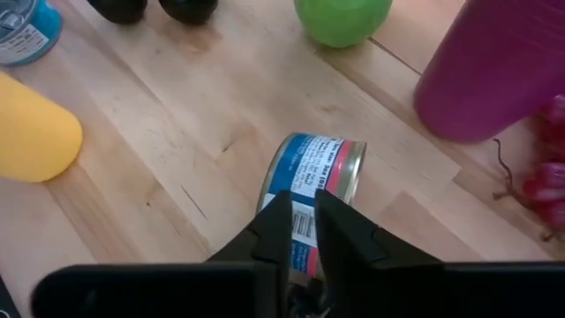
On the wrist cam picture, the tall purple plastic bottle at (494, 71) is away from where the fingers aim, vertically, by 4.5 centimetres up.
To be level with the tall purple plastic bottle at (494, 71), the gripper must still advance 5.8 centimetres.
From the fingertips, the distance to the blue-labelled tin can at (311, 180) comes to 3.3 centimetres.
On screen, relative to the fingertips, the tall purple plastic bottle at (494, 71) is higher.
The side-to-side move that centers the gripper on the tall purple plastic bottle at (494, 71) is 10.0 centimetres to the right.
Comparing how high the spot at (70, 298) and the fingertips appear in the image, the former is lower.
